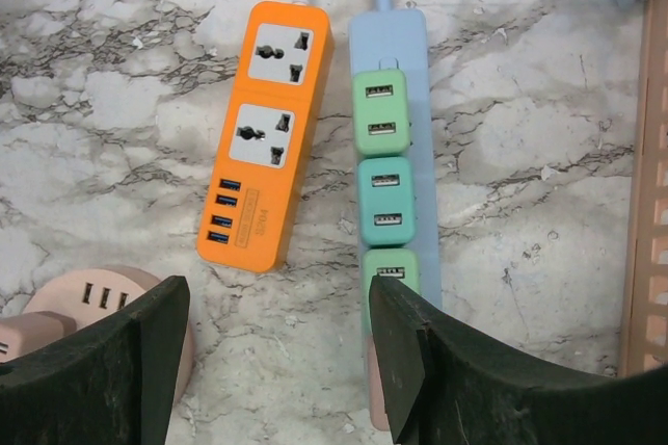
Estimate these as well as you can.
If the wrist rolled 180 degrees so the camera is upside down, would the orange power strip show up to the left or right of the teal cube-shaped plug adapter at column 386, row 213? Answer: right
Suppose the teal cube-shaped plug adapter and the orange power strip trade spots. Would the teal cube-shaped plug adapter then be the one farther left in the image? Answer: yes
